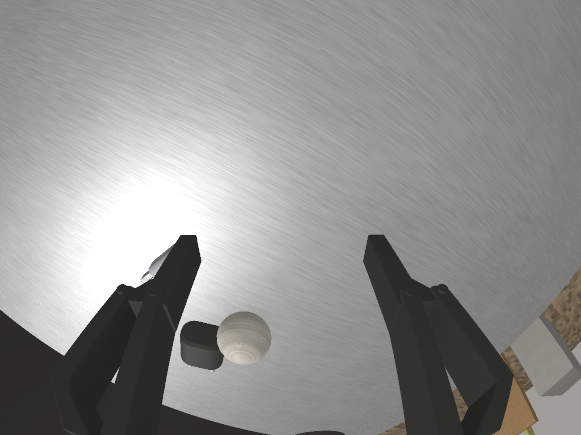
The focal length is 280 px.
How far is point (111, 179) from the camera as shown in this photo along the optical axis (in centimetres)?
13.7

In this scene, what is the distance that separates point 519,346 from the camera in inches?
44.50

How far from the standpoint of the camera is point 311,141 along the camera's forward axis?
0.13 metres

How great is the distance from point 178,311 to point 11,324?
660 millimetres

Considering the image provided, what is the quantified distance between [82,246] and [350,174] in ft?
0.61

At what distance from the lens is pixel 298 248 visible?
160 millimetres

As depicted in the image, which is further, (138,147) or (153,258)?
(153,258)

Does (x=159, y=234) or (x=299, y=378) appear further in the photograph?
(x=299, y=378)

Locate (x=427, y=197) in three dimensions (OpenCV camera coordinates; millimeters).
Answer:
(80, -12, 146)

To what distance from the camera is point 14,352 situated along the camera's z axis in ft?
1.04

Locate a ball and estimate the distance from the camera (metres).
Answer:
(244, 337), 0.153 metres

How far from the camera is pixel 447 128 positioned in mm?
128

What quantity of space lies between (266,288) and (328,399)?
0.18 m

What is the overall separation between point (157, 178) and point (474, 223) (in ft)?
0.65

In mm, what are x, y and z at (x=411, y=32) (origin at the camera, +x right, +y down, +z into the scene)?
(61, -91, 106)

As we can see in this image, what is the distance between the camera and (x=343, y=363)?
21.6 cm

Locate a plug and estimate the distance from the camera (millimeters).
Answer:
[200,345], 168 millimeters

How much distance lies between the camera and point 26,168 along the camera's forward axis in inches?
5.06

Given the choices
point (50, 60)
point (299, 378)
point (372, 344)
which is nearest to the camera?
point (50, 60)
